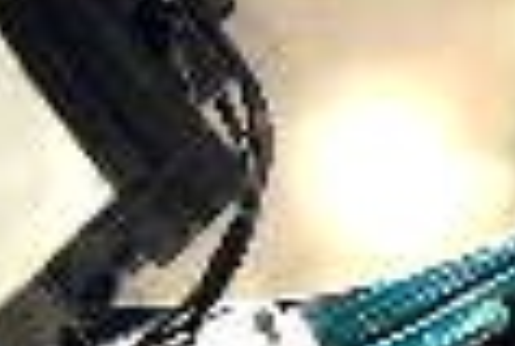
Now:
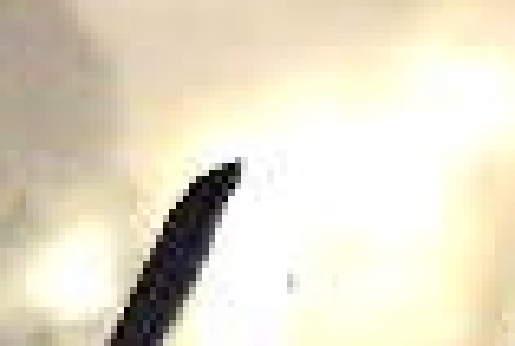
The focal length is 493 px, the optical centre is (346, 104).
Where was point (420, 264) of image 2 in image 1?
[425, 32]
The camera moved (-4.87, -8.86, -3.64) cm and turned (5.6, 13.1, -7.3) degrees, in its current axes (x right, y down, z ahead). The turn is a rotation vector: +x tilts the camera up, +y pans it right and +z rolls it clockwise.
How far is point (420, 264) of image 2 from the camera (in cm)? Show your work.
Same point in image 1: (425, 32)
Lens distortion: small
Corrected for the turn = (425, 32) rotated by (-5.6, -13.1, 7.3) degrees = (317, 85)
Shift in y = 85 − 264 = -179 px
Pixels from centre = 85 − 104 = -19 px
Depth = (focal length × move down − pixels from centre × move ahead) ÷ shift = (493 × (-8.86) − (-19) × (-3.64)) ÷ (-179) = (-4367.98 − 69.16) ÷ (-179) = -4437.14 ÷ (-179) = 24.8 cm
